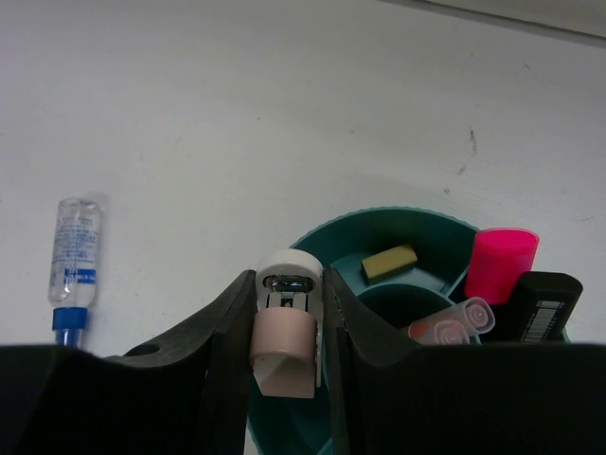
A gripper closing on the tiny tan block @ (x=390, y=261) needs an opening of about 1.3 cm.
Between the tiny tan block @ (x=390, y=261) and the teal bowl @ (x=287, y=426), the one that comes first in depth is the teal bowl.
The distance of the teal bowl @ (x=287, y=426) from the blue cap @ (x=72, y=317) is about 19.5 cm.
From one end to the other, the tiny tan block @ (x=390, y=261) is roughly 3.2 cm.
